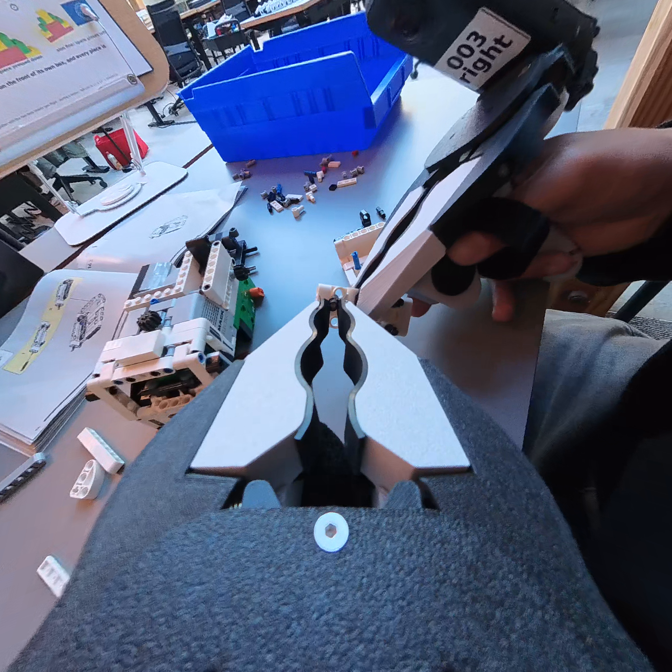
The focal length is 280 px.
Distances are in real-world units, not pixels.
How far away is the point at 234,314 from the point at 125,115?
0.439m

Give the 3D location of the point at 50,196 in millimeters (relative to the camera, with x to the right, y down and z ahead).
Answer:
(-3017, -1471, 2981)

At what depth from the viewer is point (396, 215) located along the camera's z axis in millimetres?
183

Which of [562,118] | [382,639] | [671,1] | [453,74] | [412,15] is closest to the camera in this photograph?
[382,639]

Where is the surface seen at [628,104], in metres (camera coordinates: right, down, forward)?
(0.530, -0.419, 0.511)

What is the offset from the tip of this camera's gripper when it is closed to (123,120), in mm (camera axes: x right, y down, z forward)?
(-327, -318, 282)

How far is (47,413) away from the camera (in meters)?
0.241

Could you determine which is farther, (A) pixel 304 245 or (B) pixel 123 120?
(B) pixel 123 120

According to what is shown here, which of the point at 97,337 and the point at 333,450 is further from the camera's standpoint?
the point at 97,337

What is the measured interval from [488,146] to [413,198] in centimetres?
5.1

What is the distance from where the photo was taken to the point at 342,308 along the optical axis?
0.126 metres

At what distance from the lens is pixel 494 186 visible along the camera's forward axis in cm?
12.2

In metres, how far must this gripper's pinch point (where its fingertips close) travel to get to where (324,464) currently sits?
0.090

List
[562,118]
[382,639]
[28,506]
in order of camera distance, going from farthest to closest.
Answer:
1. [562,118]
2. [28,506]
3. [382,639]

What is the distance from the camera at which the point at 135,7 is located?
4543 millimetres

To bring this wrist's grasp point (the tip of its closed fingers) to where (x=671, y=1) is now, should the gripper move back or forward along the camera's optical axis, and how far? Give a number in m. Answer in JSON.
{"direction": "forward", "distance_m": 0.274}

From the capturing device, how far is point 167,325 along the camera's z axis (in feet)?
0.586

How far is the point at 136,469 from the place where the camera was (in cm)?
6.3

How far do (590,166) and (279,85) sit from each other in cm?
37.3

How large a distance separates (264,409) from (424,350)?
0.144 m

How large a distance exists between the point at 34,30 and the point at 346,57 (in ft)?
1.269

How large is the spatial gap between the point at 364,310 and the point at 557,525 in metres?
0.112

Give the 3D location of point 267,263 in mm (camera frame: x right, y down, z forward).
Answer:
(-73, -76, 298)

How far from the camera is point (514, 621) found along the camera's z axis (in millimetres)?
40

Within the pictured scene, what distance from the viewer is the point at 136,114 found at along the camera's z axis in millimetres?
4242

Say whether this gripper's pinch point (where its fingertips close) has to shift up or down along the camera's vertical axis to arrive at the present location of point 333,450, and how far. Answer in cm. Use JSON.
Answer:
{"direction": "down", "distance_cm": 8.3}
